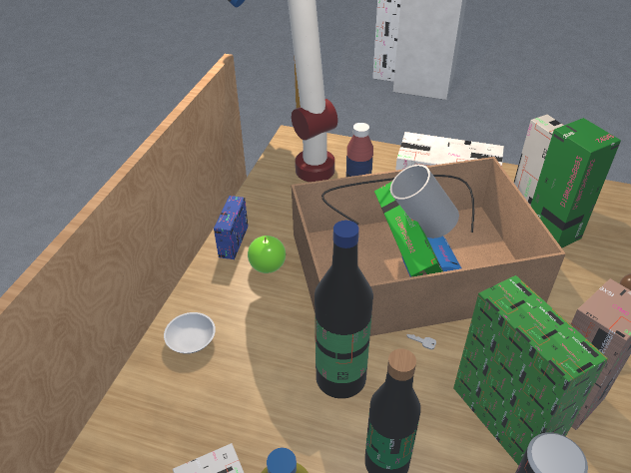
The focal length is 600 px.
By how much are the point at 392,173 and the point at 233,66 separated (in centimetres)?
50.1

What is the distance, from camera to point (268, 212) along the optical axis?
3.881ft

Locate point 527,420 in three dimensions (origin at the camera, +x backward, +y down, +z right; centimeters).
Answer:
(-74.4, 22.8, 26.2)

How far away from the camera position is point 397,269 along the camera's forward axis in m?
1.06

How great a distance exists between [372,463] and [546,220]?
565 millimetres

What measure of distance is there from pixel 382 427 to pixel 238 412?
25.3 cm

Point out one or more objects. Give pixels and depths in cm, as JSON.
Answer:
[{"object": "box", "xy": [231, 228], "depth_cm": 104.2}, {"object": "bottle", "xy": [393, 419], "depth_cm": 68.5}]

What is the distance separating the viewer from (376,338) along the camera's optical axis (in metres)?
0.95

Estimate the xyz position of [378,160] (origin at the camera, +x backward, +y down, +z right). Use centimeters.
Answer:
(-130.5, -16.6, 13.7)

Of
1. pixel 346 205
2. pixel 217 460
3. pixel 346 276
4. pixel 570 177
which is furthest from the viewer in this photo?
pixel 346 205

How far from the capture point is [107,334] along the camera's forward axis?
1.07 meters

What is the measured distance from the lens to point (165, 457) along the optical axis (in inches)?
32.03

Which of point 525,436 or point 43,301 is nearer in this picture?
point 525,436

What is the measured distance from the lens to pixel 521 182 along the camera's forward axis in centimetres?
118.2

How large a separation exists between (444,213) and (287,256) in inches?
11.81

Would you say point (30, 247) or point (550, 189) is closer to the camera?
point (550, 189)

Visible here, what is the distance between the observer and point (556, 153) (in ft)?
3.31

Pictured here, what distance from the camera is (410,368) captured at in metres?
0.64
